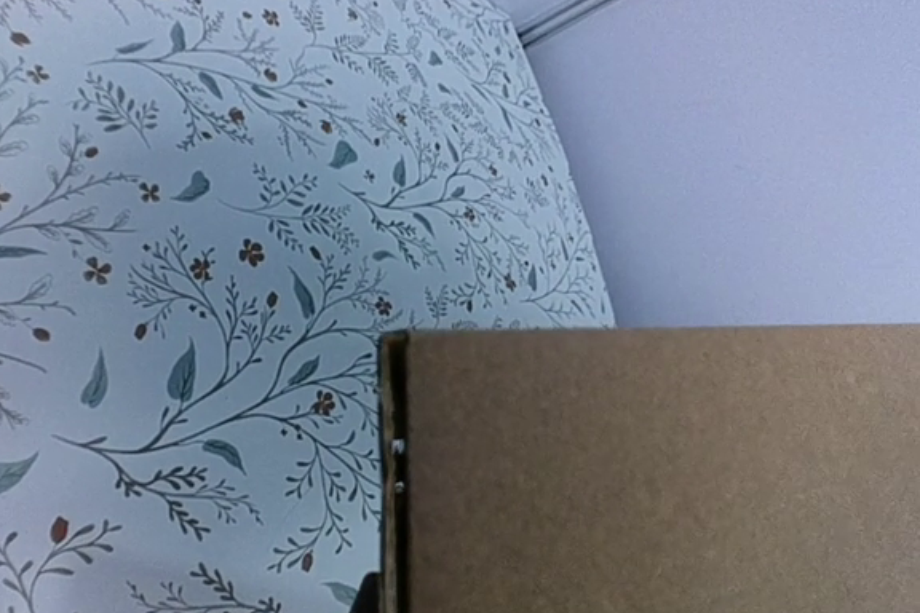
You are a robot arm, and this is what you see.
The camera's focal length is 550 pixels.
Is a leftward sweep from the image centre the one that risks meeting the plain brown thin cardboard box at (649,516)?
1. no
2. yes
1. no
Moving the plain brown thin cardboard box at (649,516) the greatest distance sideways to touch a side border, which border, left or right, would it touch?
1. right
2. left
2. left
